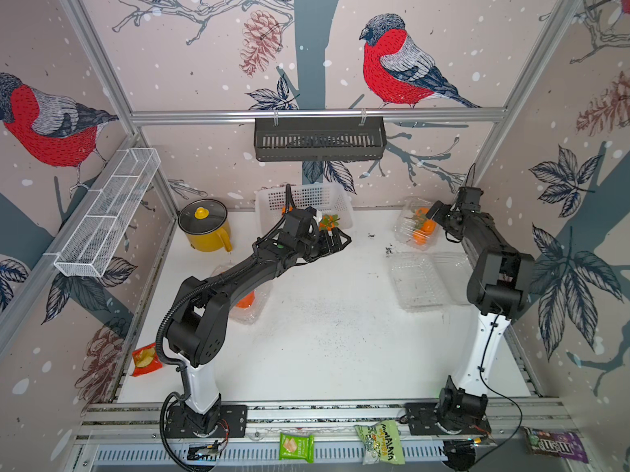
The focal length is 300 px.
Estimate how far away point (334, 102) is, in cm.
94.8
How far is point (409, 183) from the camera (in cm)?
119.3
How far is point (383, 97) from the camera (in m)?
0.936
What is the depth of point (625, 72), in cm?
58.1
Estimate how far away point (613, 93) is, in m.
0.604
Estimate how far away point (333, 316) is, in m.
0.931
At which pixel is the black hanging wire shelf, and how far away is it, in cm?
(276, 139), 95.3 cm
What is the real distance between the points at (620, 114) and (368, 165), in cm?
66.1
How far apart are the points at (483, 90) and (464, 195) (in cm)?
34.1
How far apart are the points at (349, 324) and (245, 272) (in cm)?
47.5
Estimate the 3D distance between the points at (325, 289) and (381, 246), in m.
0.287
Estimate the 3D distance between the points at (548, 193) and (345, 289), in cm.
61.5
